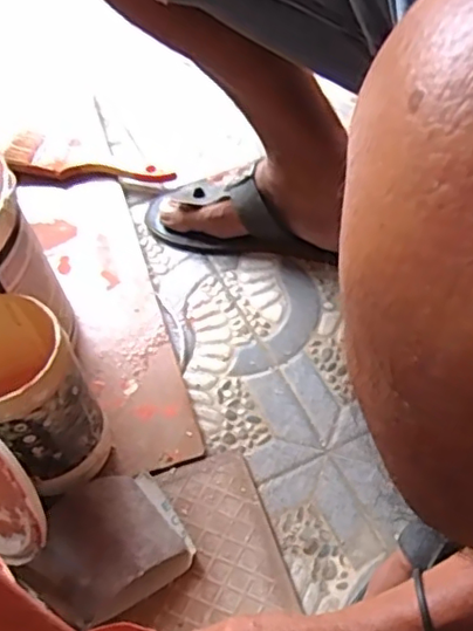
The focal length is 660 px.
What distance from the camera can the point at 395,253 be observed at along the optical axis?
0.11 m

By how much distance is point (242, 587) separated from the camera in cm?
51.8

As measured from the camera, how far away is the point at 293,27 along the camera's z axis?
527 mm

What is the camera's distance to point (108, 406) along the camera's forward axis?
637 millimetres

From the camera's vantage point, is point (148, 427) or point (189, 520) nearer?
point (189, 520)

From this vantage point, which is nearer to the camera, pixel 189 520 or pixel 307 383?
pixel 189 520

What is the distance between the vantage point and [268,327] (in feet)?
2.30

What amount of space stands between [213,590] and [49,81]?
0.74 metres

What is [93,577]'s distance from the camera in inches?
20.19

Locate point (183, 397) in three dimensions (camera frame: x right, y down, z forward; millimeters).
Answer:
(-50, 83, 644)

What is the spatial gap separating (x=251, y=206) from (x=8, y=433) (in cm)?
34.9

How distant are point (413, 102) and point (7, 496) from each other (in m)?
0.47

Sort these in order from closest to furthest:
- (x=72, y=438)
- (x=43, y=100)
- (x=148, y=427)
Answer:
(x=72, y=438) < (x=148, y=427) < (x=43, y=100)

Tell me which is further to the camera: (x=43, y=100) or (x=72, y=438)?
(x=43, y=100)

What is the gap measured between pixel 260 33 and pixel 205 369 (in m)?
0.30

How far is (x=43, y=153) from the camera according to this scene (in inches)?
33.55

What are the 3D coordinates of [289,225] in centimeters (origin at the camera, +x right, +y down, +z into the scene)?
(5.8, -8.7, 71.4)

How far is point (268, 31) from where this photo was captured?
534 mm

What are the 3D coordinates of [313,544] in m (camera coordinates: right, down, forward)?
(0.066, 0.200, 0.542)

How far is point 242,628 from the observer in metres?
0.37

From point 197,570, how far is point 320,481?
13.5 cm

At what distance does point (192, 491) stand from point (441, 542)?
0.23 m

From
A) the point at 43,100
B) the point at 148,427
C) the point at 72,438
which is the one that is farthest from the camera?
the point at 43,100
